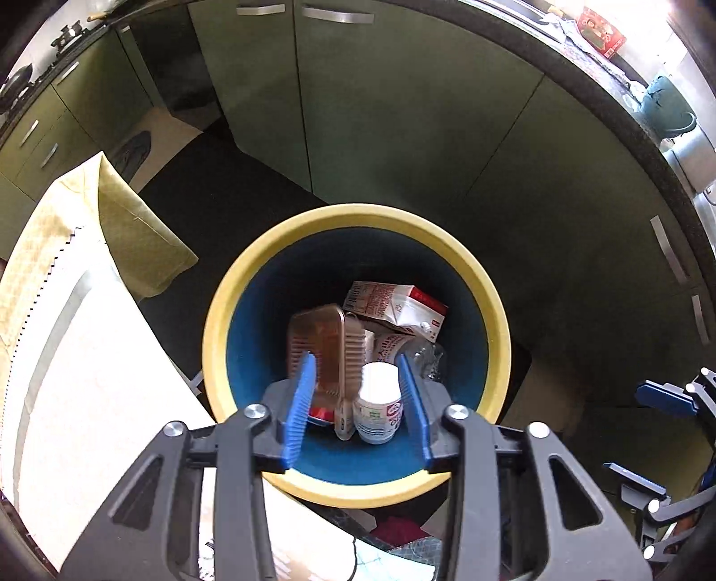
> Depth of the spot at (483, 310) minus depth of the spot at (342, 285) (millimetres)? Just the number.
-90
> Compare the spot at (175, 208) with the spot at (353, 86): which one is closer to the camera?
spot at (353, 86)
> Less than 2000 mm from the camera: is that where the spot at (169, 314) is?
Yes
